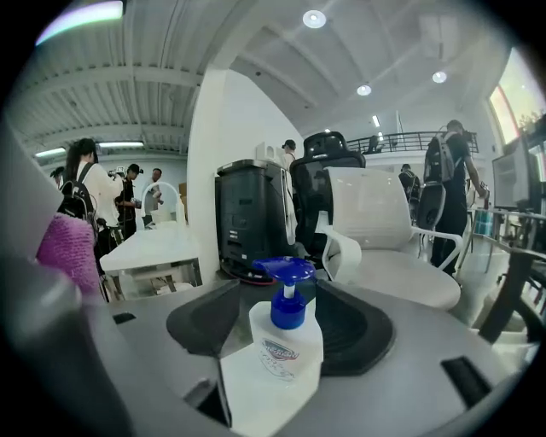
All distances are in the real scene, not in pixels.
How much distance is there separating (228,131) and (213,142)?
1029 millimetres

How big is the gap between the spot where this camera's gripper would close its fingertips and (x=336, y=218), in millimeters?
528

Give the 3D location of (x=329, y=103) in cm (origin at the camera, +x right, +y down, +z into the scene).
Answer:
(218.0, -447.1, 383.1)

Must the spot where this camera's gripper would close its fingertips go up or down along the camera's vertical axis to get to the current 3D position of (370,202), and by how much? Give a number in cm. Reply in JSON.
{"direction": "up", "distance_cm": 13.2}

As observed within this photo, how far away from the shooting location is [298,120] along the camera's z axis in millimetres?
4940

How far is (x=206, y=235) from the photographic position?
1.11 metres

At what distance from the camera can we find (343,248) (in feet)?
0.94

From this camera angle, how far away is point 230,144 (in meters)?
1.87

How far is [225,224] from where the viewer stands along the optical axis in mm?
1112

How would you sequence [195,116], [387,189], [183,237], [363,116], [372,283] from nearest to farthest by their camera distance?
[372,283]
[387,189]
[183,237]
[195,116]
[363,116]

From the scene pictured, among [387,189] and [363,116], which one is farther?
[363,116]

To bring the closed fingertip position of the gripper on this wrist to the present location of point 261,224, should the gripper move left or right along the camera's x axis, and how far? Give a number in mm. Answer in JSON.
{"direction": "left", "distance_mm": 87}

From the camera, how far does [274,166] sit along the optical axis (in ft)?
3.33

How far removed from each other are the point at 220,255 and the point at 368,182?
134.6cm

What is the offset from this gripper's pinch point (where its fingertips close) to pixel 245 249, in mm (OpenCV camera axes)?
(-221, 198, 897)

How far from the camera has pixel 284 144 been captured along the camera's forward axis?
1817 millimetres

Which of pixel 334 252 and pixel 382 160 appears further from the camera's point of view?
pixel 382 160

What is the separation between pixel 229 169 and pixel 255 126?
1.77 meters

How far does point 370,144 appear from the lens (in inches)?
141.34

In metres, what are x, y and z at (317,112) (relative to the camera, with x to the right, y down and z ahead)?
(1.846, -4.455, 4.387)

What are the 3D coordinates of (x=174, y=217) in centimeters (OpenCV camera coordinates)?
(-113.6, -1.1, 126.9)

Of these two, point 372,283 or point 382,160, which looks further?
point 382,160

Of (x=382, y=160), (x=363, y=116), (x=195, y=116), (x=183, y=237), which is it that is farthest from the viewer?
(x=363, y=116)

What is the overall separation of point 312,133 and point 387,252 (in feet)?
20.38

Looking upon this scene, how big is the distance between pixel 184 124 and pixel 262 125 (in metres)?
1.62

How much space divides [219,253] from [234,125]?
79.39 inches

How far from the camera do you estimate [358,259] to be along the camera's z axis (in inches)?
10.92
